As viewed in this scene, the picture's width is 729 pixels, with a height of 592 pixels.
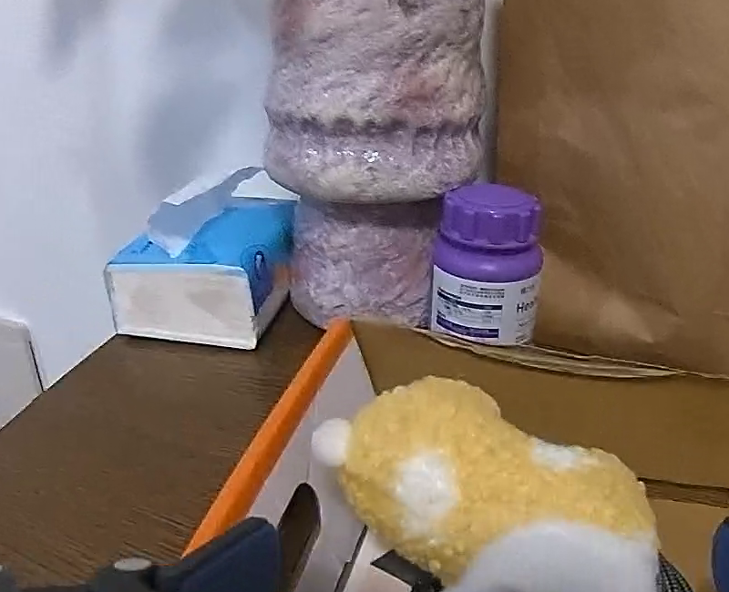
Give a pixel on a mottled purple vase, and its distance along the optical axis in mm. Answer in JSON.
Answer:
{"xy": [376, 66], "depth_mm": 342}

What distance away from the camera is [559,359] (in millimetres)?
285

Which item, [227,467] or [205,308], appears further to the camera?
[205,308]

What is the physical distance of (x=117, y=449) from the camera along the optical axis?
1.104 feet

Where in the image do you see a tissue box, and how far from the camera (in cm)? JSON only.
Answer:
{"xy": [197, 276], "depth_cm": 40.5}

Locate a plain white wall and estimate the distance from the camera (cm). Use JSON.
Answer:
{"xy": [1, 21], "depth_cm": 60.5}

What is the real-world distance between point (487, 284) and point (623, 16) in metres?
0.168

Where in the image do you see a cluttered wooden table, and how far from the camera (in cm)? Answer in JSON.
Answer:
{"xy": [74, 440], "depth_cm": 34.2}

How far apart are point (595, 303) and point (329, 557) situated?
235 millimetres

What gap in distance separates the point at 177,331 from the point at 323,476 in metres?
0.203

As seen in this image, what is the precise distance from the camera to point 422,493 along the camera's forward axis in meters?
0.189

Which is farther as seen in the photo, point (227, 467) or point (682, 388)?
point (227, 467)

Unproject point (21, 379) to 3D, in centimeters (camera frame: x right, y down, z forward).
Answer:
(-46.2, 9.8, 82.1)

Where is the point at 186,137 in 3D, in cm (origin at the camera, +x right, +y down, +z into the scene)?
(-15.7, -13.7, 56.7)

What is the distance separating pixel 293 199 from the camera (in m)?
0.497

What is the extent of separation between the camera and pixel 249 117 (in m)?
0.533

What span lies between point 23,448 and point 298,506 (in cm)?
19.1

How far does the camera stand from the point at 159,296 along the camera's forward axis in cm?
41.7

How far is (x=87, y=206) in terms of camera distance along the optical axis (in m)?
0.650

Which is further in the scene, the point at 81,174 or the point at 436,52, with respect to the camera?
the point at 81,174

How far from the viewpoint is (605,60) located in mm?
347
